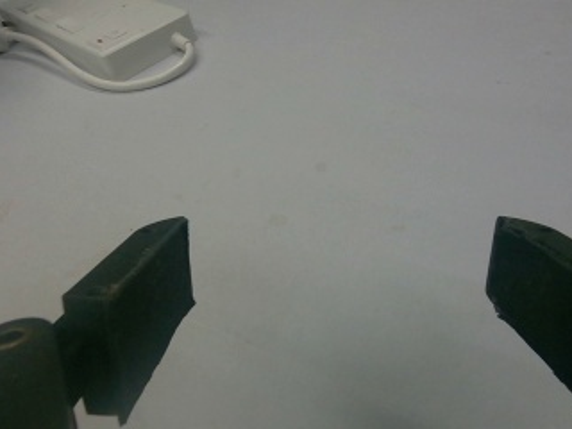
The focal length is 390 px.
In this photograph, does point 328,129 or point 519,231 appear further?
point 328,129

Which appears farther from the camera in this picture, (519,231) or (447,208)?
(447,208)

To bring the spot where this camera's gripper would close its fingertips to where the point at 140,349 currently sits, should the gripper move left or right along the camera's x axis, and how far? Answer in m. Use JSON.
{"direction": "left", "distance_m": 0.041}

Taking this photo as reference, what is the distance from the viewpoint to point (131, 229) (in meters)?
0.21

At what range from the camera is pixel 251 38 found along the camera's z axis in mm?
349

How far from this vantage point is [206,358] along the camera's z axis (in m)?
0.15

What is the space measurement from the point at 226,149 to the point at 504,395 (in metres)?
0.19

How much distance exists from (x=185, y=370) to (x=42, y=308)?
0.08 meters

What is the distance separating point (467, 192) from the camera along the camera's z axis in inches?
7.42

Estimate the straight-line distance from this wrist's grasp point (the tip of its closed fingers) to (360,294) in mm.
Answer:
58

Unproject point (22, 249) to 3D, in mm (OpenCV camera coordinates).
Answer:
(-138, 18, 210)

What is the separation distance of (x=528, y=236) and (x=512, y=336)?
0.251ft

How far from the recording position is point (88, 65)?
318mm

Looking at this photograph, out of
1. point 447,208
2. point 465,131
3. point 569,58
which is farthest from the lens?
point 569,58

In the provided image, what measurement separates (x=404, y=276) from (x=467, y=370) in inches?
1.70

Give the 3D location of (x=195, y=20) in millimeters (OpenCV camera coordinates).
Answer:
(-92, -199, 400)

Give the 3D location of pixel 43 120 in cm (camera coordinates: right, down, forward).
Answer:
(-18.3, -7.1, 30.1)

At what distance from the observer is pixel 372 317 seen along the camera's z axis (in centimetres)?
15.3

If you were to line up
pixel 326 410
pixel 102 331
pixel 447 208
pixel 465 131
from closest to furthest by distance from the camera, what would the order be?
pixel 102 331
pixel 326 410
pixel 447 208
pixel 465 131

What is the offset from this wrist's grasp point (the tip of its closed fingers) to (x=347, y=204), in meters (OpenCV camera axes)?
(0.017, -0.011, 0.083)

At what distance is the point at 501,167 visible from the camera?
19.6 cm

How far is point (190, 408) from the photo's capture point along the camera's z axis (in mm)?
141

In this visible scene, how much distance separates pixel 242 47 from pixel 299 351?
27.7 cm

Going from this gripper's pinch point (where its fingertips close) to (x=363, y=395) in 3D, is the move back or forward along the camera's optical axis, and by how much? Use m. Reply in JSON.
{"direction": "forward", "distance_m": 0.022}

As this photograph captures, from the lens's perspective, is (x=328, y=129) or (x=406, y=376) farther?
(x=328, y=129)

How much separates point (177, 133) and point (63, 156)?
0.08m

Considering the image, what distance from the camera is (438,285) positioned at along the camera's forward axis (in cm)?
15.7
